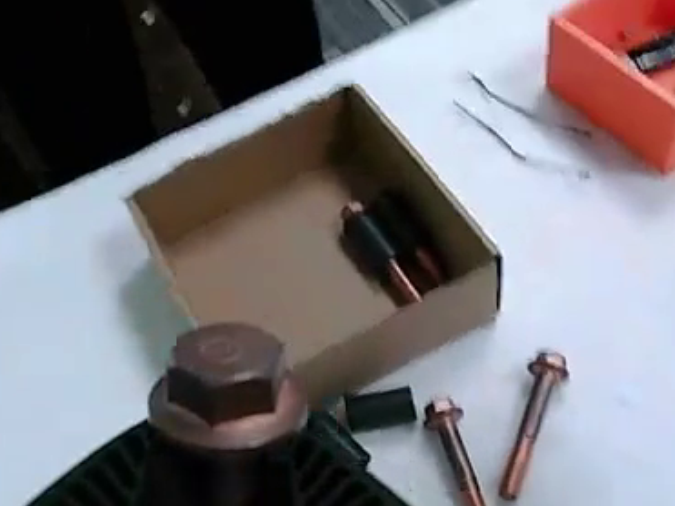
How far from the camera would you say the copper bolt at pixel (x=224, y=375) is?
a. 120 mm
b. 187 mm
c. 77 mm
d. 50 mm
a
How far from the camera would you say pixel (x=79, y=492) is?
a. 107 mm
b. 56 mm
a
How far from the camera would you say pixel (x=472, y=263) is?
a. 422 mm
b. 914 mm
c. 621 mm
a
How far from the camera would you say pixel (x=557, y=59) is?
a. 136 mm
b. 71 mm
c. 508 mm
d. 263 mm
c
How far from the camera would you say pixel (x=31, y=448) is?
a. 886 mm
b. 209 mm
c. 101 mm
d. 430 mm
d
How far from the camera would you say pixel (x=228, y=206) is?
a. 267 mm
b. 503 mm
b
